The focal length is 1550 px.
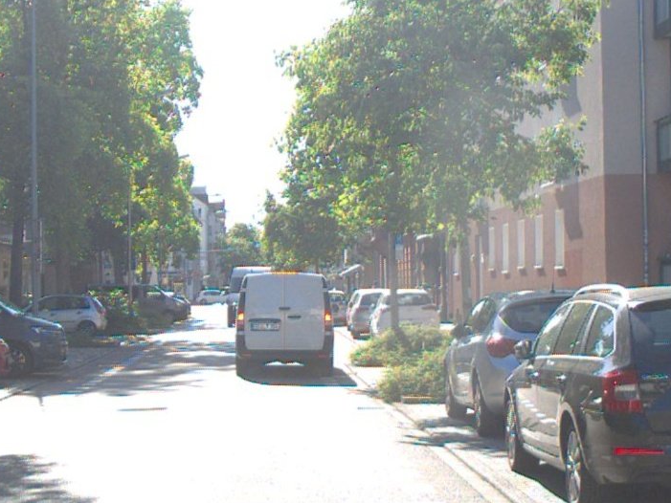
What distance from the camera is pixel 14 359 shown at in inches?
1114

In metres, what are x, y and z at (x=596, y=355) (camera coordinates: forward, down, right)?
(10.50, 0.67, 1.75)

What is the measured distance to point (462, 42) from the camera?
828 inches

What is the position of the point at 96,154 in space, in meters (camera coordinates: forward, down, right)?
(51.86, -3.14, -8.08)

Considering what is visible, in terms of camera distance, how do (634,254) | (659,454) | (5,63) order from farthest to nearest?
(5,63) > (634,254) > (659,454)

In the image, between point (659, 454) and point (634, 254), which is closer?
point (659, 454)

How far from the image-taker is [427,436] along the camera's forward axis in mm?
16529

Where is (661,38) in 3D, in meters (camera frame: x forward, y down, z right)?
(34.07, -4.41, 7.06)

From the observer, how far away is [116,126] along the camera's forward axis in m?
53.8

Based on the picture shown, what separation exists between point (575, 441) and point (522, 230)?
1370 inches

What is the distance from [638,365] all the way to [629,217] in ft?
81.1

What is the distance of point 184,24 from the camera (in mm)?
56910

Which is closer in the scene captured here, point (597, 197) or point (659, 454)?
point (659, 454)

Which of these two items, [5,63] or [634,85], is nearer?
[634,85]

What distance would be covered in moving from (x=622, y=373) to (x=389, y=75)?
12150 millimetres

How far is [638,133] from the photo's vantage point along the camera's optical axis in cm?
3406

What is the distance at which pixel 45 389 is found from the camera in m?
27.1

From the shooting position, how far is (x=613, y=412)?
9.83 metres

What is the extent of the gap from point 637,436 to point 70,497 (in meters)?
4.42

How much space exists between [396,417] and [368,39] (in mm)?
5745

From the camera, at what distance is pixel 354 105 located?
21.5m

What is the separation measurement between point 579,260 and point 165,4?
2549 cm

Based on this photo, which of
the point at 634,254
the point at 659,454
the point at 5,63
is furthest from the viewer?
the point at 5,63
